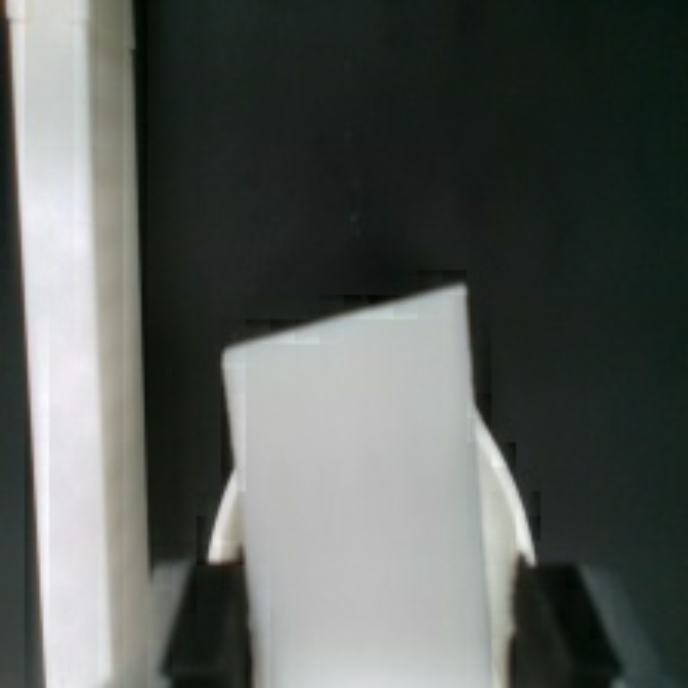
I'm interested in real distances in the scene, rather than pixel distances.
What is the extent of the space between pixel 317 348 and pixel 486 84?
0.113 meters

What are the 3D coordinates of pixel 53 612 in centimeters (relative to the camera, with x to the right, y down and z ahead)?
(-8.7, 4.5, 14.3)

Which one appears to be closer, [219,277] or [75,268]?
[75,268]

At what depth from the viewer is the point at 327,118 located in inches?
6.32

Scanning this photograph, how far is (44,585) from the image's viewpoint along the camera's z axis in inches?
5.60

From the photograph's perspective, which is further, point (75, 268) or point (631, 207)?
point (631, 207)

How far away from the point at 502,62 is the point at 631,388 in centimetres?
7.8

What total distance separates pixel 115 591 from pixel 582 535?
157 millimetres

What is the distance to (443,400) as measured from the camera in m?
0.070

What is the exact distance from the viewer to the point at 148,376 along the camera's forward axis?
169 mm

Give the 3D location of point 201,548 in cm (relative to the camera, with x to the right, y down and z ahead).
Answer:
(-5.3, 4.2, 17.5)

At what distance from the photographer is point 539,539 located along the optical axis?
0.574 feet

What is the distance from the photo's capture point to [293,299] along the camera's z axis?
0.546 feet

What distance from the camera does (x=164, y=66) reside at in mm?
159

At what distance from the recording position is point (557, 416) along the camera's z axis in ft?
0.561
